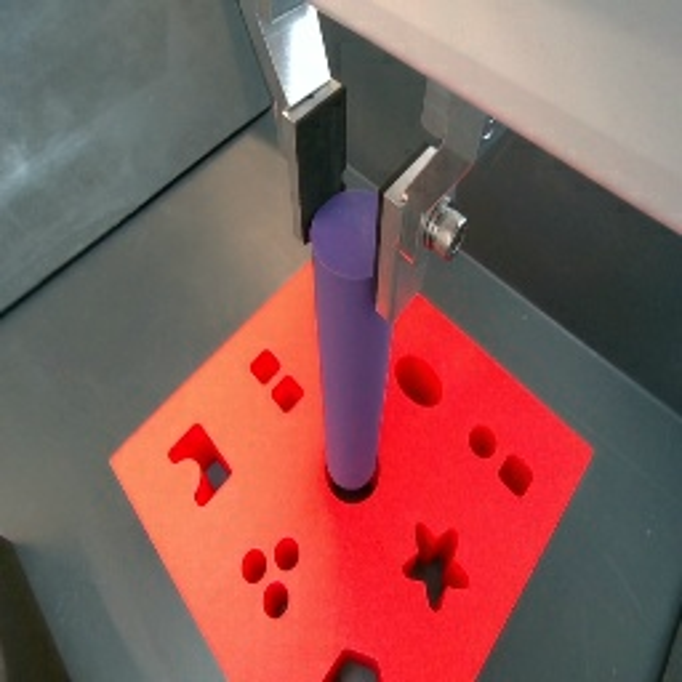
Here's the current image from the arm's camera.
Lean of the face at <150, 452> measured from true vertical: 90 degrees
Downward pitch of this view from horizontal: 55 degrees
